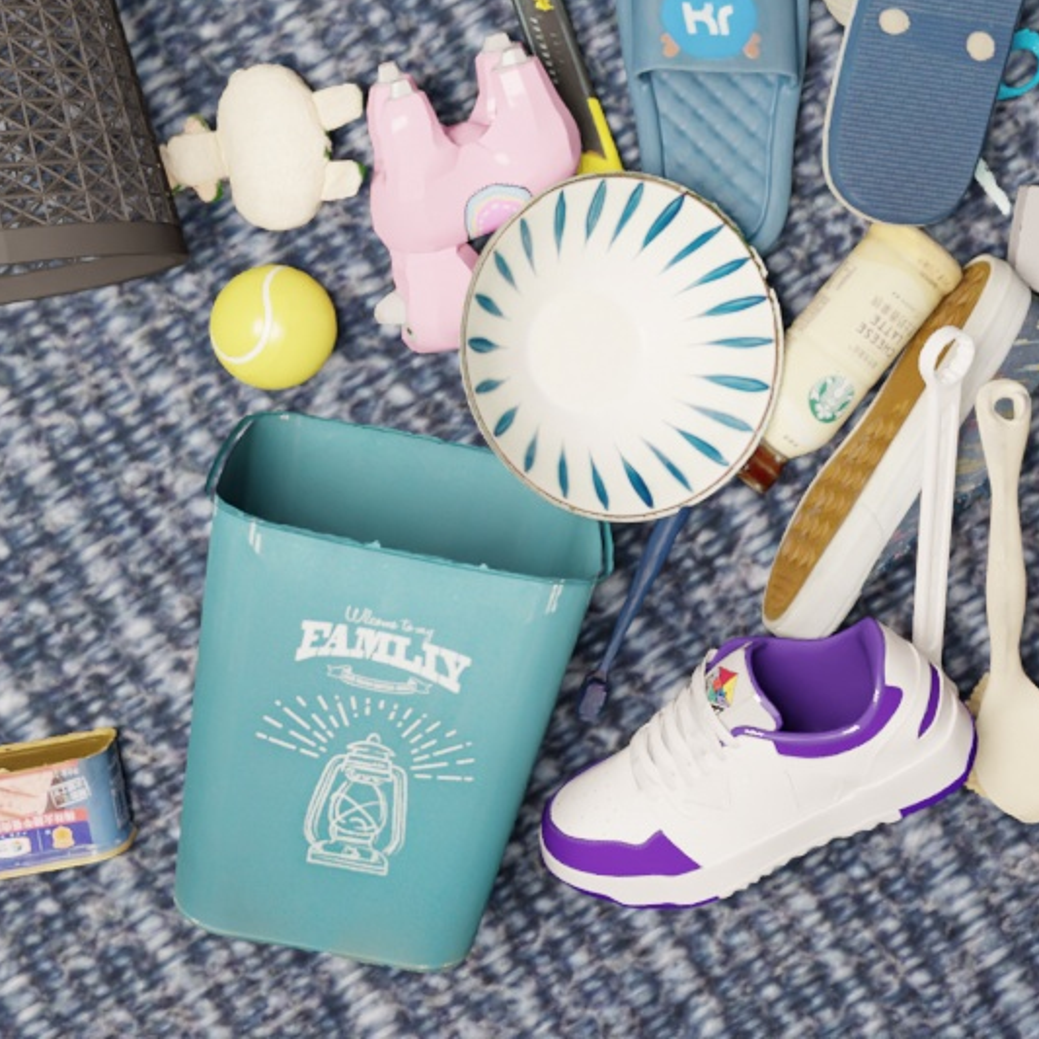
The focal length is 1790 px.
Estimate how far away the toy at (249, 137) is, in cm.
93.6
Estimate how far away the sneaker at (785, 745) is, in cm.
92.9
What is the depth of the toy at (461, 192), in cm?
93.2
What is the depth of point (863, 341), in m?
0.934
